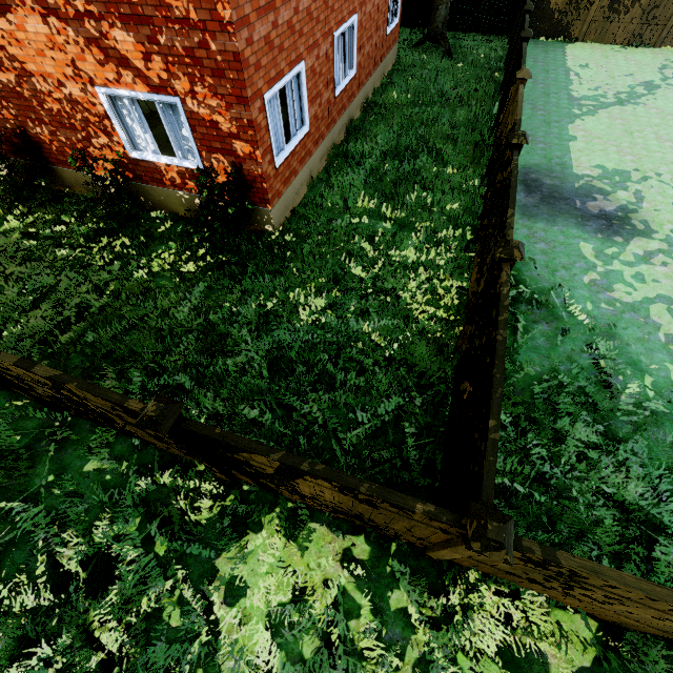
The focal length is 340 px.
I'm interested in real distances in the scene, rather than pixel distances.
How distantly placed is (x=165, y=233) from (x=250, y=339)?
13.6ft

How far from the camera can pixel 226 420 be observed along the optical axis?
5.64 m

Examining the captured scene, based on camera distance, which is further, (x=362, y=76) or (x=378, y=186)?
(x=362, y=76)

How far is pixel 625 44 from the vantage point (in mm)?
16094

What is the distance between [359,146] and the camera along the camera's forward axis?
34.2ft

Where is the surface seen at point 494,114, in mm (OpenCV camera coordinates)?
(5728, -8050, 12180)

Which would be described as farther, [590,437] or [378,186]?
[378,186]

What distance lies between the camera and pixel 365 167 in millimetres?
9812

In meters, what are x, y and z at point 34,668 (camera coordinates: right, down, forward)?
(-3.59, 3.94, 4.00)

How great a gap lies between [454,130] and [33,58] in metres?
10.7

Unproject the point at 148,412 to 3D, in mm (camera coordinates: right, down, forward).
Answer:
(-1708, 694, 3062)

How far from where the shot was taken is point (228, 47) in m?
5.46

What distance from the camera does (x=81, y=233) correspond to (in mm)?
8391

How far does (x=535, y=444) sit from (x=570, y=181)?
827cm

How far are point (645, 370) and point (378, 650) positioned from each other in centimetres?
634

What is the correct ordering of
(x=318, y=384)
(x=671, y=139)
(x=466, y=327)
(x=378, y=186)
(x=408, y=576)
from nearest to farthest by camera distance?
(x=408, y=576), (x=466, y=327), (x=318, y=384), (x=378, y=186), (x=671, y=139)

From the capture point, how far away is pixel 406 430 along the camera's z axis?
5.48 meters

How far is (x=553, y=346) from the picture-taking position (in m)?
6.43

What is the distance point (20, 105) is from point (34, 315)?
522cm

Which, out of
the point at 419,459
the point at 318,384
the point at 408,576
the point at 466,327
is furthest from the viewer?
the point at 318,384

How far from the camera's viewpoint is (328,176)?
9977 mm

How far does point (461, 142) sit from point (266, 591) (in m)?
12.3
